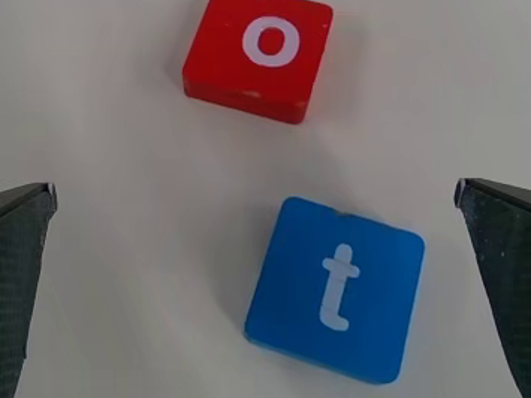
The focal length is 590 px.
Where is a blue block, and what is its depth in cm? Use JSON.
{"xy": [332, 302], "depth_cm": 13.2}
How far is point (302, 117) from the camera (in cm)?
16.5
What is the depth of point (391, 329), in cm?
12.8
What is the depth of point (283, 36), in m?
0.17
